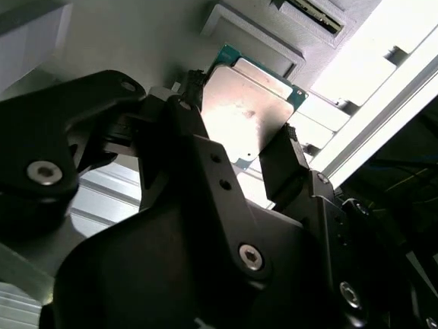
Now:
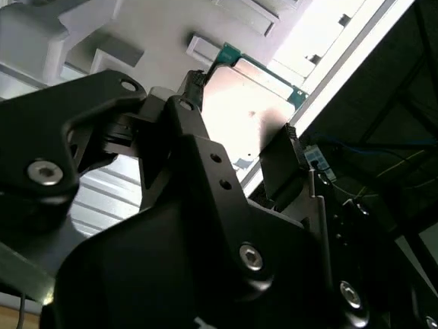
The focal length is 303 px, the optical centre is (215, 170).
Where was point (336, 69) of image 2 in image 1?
[379, 123]
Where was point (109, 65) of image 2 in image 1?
hidden
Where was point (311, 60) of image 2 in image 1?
[345, 111]
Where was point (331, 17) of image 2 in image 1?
[379, 54]
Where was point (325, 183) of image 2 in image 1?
on the gripper
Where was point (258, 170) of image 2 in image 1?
hidden
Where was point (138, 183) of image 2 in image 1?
hidden
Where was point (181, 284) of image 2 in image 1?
on the gripper
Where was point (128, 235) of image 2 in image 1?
on the gripper
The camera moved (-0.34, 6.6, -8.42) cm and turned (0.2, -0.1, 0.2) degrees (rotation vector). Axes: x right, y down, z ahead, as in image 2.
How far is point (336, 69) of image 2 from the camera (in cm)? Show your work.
Same point in image 1: (379, 123)
Lens distortion: small
With the camera's turn undone = (379, 123) rotated by (-0.2, 0.1, -0.2) degrees = (379, 123)
Disparity in y = 123 − 69 = 54 px
Pixels from centre = 123 − 170 = -47 px
Depth = (focal length × move down − pixels from centre × move ahead) ÷ disparity = (303 × 6.6 − (-47) × (-8.42)) ÷ 54 = (1999.8 − 395.74) ÷ 54 = 1604.06 ÷ 54 = 29.7 cm
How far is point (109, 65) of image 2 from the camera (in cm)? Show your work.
Same point in image 1: hidden, so can't triangulate
Estimated depth ≈ 26.7 cm
